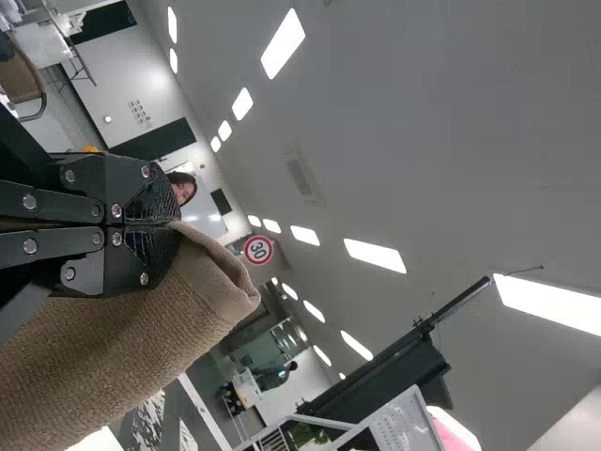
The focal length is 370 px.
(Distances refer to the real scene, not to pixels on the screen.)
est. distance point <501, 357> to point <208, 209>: 5.7 metres
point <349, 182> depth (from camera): 3.9 metres
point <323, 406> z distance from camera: 1.8 metres
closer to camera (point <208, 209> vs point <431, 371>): point <431, 371>
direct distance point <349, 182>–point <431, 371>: 2.3 metres
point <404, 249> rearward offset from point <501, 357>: 0.6 metres
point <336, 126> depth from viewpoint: 3.5 metres
